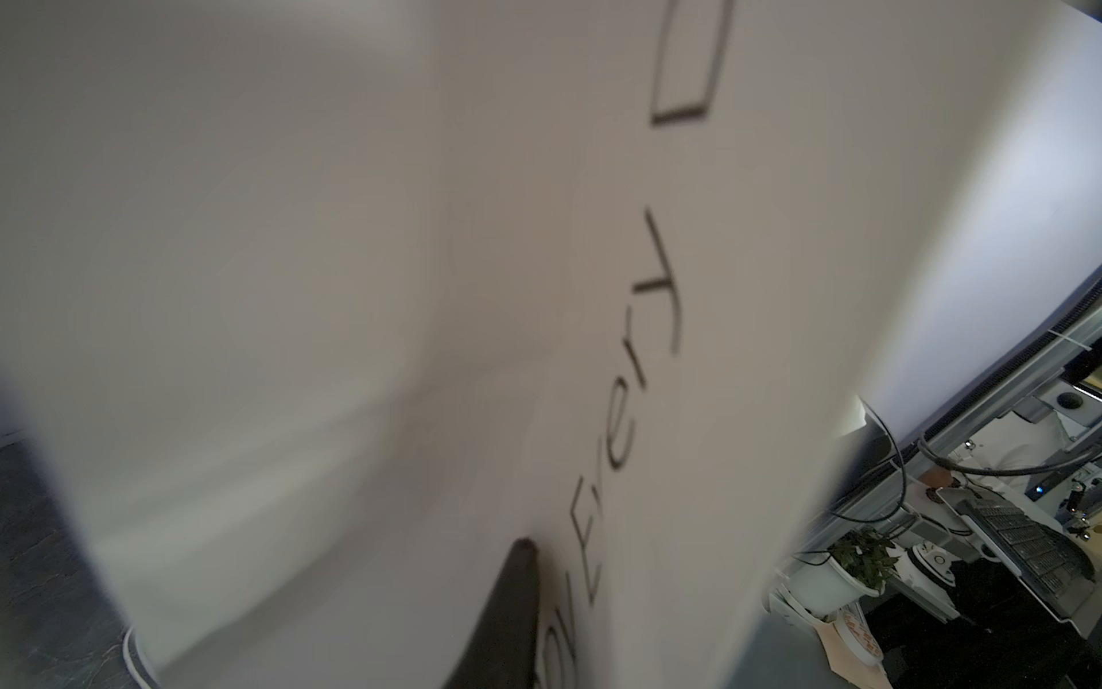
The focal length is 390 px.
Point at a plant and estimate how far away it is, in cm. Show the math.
Position in the image: (858, 551)
Edge pixels: (850, 574), (885, 539)
Size in pixels = √((885 - 850)² + (574 - 539)²) = 49 px
Real size ≈ 9.0 cm
Depth = focal length × real size / size in pixels = 390 × 9.0 / 49 = 71.6 cm
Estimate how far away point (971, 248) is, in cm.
56.5
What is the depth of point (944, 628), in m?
1.483
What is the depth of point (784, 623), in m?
0.760
